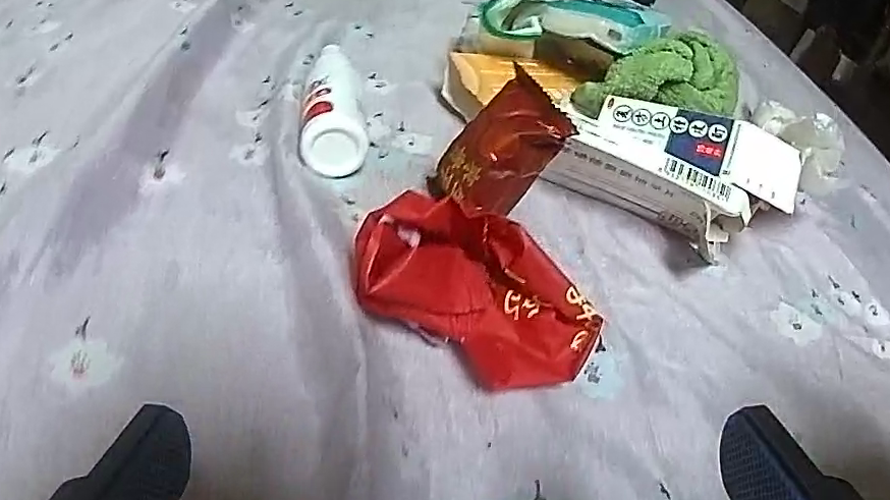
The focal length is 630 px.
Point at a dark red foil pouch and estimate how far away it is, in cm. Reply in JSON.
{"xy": [502, 158], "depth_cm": 24.6}
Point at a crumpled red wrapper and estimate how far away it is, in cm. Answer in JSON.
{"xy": [476, 288], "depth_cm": 21.1}
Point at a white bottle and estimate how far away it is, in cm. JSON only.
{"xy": [334, 112], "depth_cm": 26.3}
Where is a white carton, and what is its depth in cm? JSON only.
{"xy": [674, 158], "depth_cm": 26.8}
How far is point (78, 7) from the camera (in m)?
0.346
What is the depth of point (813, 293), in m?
0.298
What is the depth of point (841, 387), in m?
0.246
